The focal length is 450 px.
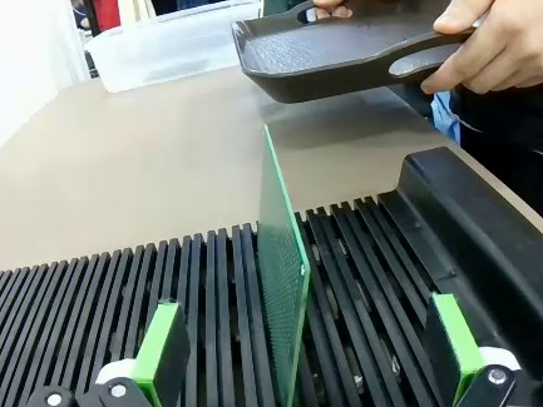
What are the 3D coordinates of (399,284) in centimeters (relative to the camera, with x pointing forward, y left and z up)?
(21.5, -6.2, -4.1)

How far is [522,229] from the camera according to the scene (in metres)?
0.19

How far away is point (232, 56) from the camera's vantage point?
77.1 centimetres

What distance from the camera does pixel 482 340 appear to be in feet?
0.56

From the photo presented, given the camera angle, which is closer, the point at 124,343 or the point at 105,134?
the point at 124,343

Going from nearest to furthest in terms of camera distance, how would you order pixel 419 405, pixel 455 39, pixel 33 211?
1. pixel 419 405
2. pixel 455 39
3. pixel 33 211

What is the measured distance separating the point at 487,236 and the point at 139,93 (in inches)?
26.41

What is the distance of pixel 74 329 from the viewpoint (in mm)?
221

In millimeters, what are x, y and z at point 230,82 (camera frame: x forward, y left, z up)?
(689, 66, 189)

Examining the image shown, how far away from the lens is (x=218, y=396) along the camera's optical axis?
172 millimetres

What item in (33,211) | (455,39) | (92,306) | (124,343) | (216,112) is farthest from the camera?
(216,112)

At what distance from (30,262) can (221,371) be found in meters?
0.22

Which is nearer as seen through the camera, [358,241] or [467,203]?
[467,203]

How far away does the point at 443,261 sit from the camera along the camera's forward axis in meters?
0.22

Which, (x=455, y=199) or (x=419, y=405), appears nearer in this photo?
(x=419, y=405)

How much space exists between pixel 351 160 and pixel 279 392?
240mm

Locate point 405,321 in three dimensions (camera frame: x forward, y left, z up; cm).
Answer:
(19.0, -5.8, -5.3)

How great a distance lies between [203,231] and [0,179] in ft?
1.20

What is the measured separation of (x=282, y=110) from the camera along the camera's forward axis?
0.52 meters

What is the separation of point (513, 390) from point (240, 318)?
0.14 m

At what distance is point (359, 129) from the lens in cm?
42.9

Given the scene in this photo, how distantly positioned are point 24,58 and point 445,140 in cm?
194.7

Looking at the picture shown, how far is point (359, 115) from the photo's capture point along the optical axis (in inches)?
18.32
